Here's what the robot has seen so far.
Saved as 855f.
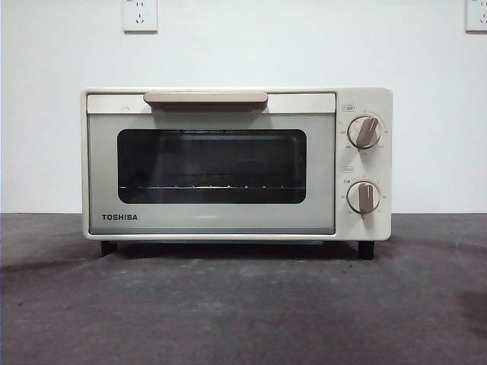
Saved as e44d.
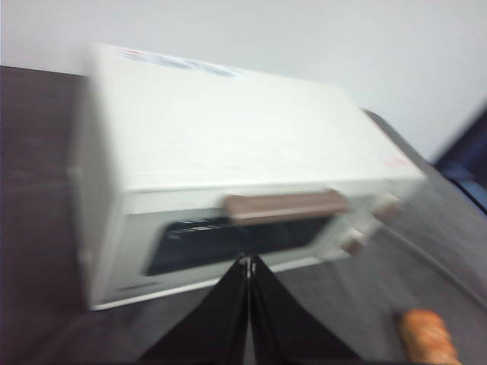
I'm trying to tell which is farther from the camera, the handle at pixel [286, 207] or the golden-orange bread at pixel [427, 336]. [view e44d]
golden-orange bread
